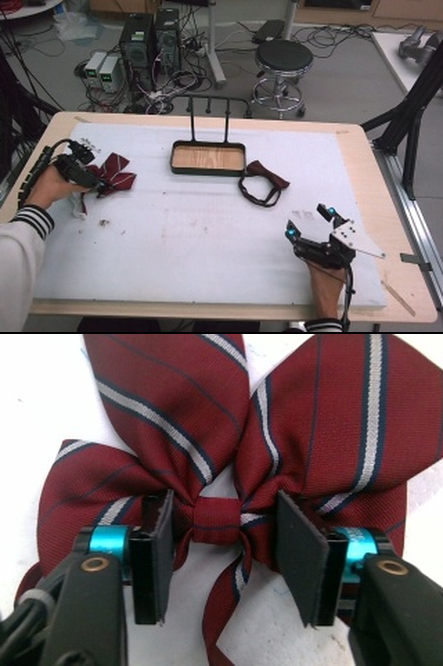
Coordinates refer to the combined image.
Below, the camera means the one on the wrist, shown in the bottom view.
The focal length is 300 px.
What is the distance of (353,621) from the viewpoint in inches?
2.89

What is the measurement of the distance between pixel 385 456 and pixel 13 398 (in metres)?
0.140

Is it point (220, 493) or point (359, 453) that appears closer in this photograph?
point (359, 453)

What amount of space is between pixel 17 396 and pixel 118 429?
4.8cm

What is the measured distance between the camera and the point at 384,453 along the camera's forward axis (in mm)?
92

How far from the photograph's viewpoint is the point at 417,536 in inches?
4.66

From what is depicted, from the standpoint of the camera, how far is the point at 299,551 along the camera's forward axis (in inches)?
3.11

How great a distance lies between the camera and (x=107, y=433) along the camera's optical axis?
0.118m

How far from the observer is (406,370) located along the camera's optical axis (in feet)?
0.313

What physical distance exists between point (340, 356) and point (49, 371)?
11.1 cm

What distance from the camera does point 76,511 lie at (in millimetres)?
91

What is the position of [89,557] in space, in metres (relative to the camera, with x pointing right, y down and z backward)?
(-0.031, 0.013, -0.067)

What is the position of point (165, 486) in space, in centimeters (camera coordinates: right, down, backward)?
(-1.7, -0.4, -9.2)

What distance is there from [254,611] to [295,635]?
1.7 centimetres

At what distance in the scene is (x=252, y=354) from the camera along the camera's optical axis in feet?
0.404

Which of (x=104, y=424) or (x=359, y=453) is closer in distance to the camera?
(x=359, y=453)

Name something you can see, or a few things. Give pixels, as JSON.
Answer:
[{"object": "maroon striped bow tie", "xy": [319, 424]}]
